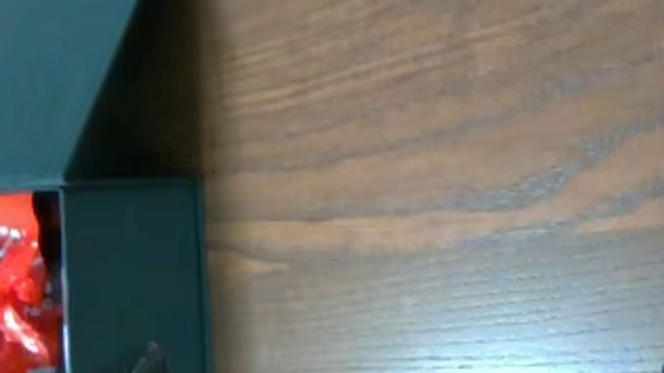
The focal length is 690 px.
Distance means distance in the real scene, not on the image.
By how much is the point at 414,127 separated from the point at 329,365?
12.0 cm

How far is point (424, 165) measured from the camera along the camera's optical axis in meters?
0.296

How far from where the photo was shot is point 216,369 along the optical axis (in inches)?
14.71

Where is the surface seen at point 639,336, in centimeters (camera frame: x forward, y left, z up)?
(24.7, -11.5, -5.6)

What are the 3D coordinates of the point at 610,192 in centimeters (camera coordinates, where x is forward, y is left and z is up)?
(25.1, -10.6, -0.3)

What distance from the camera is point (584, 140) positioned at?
0.255m

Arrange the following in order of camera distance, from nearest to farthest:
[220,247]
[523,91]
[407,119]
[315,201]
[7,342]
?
1. [523,91]
2. [407,119]
3. [315,201]
4. [220,247]
5. [7,342]

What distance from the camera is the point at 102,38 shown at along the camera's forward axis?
1.113ft

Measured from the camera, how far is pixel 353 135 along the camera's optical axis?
1.039ft

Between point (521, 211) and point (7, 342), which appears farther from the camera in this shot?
point (7, 342)

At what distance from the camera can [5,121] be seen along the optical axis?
1.169 ft

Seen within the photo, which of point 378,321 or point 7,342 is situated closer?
point 378,321

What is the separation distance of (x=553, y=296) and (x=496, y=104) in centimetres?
8.0

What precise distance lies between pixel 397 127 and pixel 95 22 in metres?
0.164

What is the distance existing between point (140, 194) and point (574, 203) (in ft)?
0.663

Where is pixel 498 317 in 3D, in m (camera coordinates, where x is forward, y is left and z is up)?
(0.280, -0.069, -0.054)

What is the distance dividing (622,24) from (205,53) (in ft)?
0.707

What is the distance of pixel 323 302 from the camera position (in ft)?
1.087

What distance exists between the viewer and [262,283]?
0.353m

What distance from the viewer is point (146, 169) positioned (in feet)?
1.304

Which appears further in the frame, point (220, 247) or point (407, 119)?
point (220, 247)

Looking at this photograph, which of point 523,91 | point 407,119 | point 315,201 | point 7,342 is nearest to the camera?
point 523,91

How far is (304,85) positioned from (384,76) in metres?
0.045
